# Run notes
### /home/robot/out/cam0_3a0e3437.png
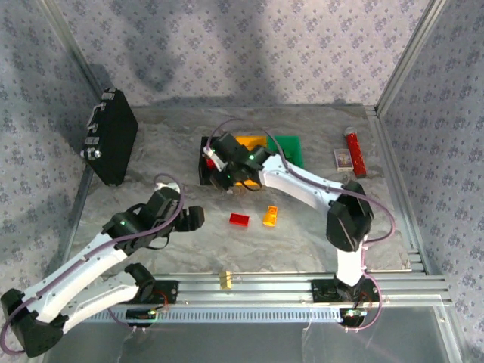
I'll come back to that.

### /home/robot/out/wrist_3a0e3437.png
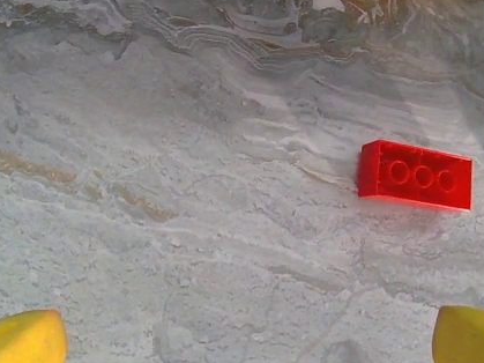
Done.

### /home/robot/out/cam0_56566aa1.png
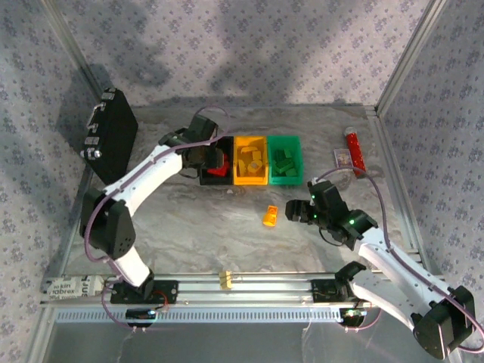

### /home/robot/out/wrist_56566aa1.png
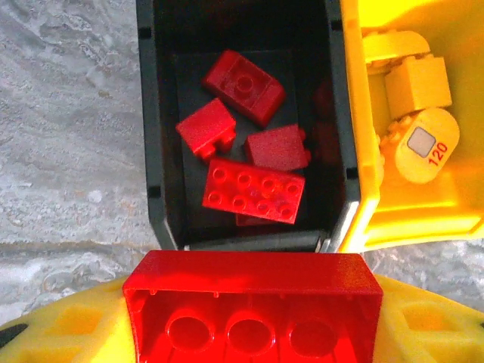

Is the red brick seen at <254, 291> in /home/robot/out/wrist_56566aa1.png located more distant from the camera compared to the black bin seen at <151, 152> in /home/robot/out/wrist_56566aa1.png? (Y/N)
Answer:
N
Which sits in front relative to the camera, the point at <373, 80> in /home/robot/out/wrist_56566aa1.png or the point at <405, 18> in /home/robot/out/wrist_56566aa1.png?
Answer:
The point at <405, 18> in /home/robot/out/wrist_56566aa1.png
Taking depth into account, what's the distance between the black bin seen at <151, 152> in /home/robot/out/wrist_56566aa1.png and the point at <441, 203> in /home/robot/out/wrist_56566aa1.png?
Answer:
Around 0.234 metres
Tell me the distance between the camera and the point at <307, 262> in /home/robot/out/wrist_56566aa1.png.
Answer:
Around 0.083 metres
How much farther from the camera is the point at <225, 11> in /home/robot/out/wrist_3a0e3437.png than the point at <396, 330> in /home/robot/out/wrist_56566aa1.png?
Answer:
0.193 metres
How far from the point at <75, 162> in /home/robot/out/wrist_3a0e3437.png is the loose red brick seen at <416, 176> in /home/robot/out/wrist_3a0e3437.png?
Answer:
Around 0.187 metres
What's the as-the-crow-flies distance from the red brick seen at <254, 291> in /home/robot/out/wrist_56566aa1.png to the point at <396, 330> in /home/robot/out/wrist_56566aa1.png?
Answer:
Around 0.033 metres
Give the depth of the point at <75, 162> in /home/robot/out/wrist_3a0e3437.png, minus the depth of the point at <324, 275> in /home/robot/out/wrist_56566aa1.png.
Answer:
0.151 metres
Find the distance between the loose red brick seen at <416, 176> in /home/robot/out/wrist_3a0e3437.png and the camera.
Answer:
Around 0.260 metres
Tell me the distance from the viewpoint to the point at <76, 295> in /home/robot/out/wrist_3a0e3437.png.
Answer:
Around 0.222 metres
